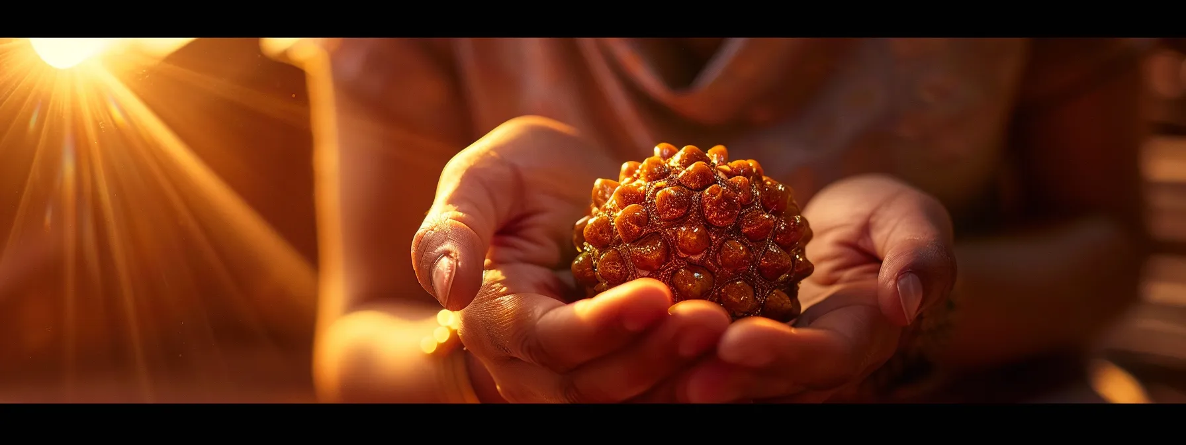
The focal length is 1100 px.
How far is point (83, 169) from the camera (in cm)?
50.4
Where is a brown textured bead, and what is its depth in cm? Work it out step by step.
Pixel: (697, 232)
Endpoints: (588, 212), (802, 251)
Apparent size = sqrt((802 - 588)**2 + (251 - 212)**2) = 218 px
Physical size ~ 8.0 cm
Distance from the camera = focal length * physical size / apparent size = 1100 * 8.0 / 218 = 40.4 cm
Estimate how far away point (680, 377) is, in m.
0.377
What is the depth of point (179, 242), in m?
0.513
